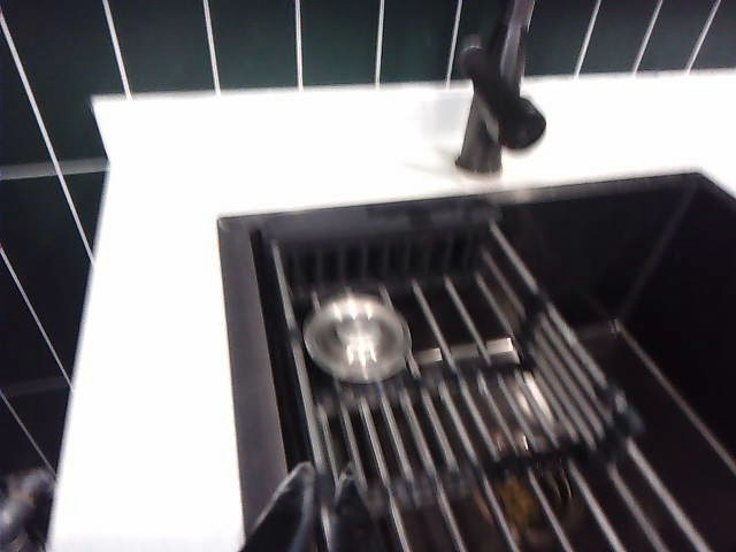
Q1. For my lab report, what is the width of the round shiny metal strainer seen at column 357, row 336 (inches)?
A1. 3

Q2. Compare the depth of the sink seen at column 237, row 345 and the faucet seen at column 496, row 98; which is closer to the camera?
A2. sink

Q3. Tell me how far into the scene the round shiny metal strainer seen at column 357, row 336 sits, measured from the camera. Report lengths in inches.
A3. 16

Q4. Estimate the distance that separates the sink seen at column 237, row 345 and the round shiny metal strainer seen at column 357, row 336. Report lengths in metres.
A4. 0.11

